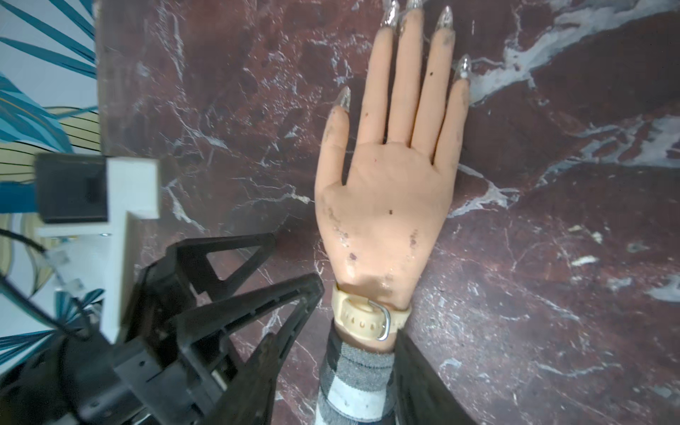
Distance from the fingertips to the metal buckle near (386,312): 0.060 m.
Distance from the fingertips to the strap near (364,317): 0.054 m.
